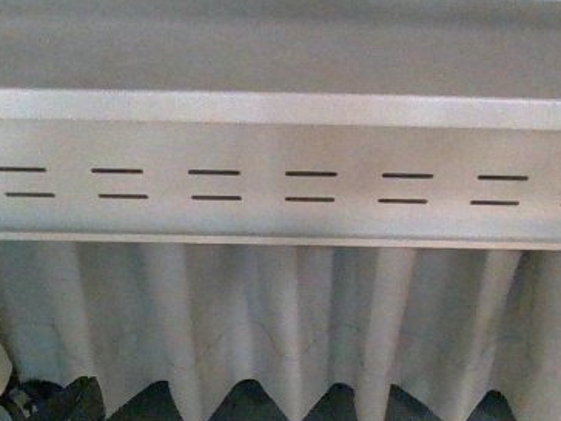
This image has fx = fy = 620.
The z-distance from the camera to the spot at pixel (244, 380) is 829 mm.
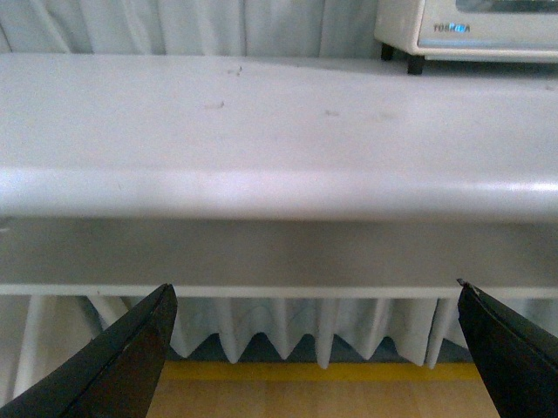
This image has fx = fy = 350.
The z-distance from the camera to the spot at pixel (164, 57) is 535 mm.
